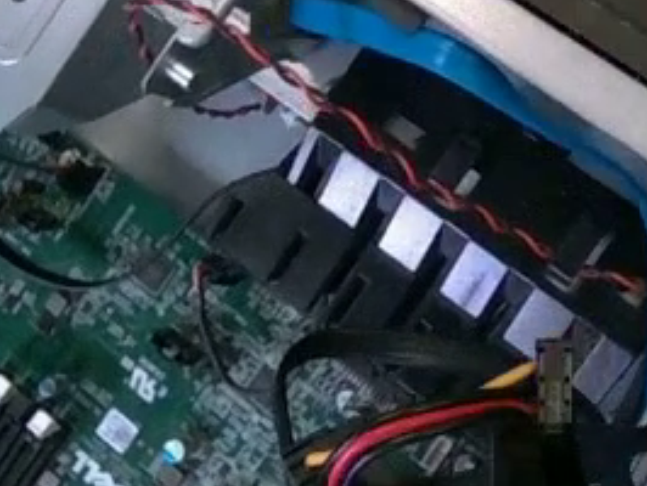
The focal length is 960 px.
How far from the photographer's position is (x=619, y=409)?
231 mm

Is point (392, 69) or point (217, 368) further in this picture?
point (217, 368)

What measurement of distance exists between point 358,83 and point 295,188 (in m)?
0.034

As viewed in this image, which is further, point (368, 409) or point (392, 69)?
point (368, 409)

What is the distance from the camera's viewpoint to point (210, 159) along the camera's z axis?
0.369 meters

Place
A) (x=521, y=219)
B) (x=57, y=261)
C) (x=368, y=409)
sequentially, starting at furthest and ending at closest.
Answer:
(x=57, y=261) → (x=368, y=409) → (x=521, y=219)

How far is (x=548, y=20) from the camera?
0.169 metres

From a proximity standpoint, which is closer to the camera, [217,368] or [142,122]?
[217,368]

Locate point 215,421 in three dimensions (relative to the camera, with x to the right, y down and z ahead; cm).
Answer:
(-3.7, 6.3, 35.5)

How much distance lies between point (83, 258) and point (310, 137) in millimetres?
147

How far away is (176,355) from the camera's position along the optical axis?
0.352 metres

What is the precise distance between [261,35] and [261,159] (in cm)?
14.2

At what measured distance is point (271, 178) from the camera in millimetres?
268

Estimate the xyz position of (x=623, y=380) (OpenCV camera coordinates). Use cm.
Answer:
(7.4, 3.4, 23.0)

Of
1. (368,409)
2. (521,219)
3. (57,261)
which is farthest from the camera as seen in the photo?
(57,261)

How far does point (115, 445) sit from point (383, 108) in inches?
7.15

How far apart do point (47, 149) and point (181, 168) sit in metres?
0.052

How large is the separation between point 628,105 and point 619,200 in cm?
6.7

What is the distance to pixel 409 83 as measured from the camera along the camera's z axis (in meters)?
0.249

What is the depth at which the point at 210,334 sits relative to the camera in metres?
0.355

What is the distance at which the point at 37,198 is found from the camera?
1.250 feet

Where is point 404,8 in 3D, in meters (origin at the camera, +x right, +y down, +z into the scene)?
(0.016, -0.046, 0.184)

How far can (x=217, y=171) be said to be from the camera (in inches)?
14.46
